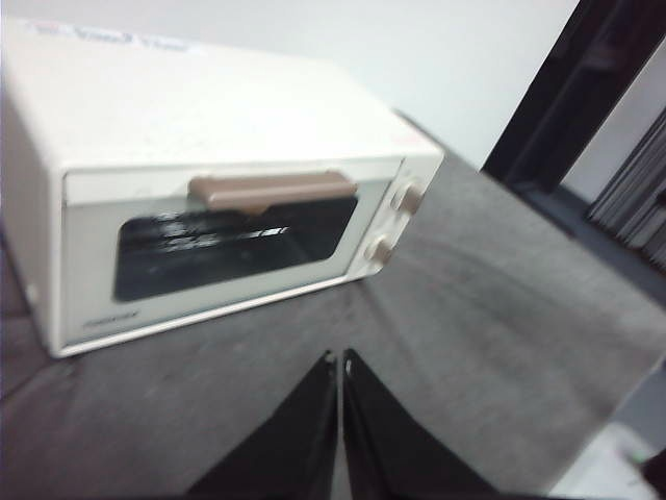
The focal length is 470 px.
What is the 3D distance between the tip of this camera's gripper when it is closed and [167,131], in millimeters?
262

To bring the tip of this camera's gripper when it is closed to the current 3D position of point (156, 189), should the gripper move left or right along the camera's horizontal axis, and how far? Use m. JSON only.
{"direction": "left", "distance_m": 0.122}

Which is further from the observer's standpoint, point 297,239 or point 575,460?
point 575,460

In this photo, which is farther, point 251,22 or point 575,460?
point 251,22

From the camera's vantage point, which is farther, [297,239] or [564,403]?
[564,403]

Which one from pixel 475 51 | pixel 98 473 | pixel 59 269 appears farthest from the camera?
pixel 475 51

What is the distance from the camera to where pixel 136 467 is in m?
0.351

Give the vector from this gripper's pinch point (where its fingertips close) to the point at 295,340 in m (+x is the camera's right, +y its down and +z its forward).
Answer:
(-0.049, 0.065, 0.373)

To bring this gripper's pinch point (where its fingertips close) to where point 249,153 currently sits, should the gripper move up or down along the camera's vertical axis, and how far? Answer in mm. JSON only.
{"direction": "up", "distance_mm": 100}

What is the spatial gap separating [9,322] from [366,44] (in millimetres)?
873

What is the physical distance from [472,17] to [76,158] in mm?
1151

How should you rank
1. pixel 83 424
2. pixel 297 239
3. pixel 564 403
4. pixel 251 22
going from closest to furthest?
pixel 83 424 < pixel 297 239 < pixel 564 403 < pixel 251 22

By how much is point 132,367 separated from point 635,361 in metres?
0.686

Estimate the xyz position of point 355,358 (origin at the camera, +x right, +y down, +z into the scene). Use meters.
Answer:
(0.004, 0.026, 0.115)

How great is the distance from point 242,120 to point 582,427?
509 mm

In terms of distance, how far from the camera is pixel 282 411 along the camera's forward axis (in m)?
0.088

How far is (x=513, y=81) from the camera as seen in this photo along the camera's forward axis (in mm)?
1509

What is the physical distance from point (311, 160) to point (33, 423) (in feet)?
0.933

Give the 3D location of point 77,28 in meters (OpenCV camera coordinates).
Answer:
(-0.223, -0.188, 0.402)

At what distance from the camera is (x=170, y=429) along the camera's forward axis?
1.247ft

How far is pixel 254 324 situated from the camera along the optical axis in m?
0.492

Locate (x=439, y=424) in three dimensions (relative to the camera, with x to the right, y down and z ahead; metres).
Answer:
(0.101, 0.177, 0.483)

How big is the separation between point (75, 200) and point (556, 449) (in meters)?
0.517

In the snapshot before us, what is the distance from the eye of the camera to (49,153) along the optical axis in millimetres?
269

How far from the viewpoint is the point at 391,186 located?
0.472 metres

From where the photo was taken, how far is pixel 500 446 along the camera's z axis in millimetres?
491

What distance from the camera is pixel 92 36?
399 millimetres
